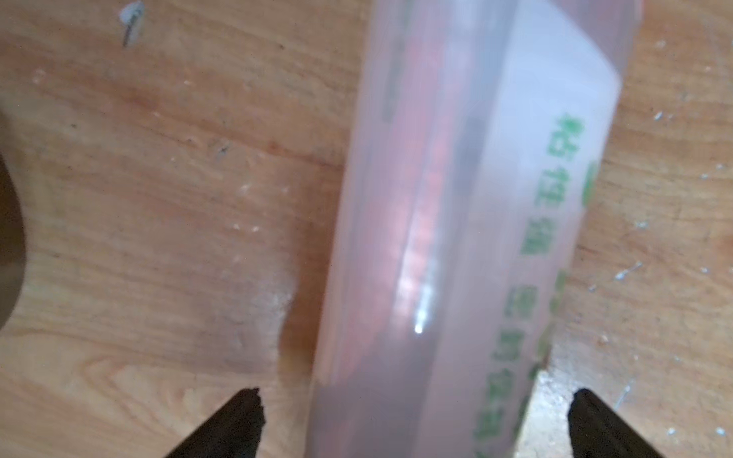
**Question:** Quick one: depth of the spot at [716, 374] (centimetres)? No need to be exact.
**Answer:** Approximately 10 cm

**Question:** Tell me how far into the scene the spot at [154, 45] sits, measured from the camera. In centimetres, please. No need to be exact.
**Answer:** Approximately 10 cm

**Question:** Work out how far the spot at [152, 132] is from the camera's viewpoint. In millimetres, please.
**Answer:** Approximately 101 mm

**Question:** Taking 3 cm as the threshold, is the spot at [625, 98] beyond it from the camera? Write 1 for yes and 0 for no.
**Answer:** 1

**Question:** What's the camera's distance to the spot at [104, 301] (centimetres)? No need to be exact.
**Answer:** Approximately 11 cm

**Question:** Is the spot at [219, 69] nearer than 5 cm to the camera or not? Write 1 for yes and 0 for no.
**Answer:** 0

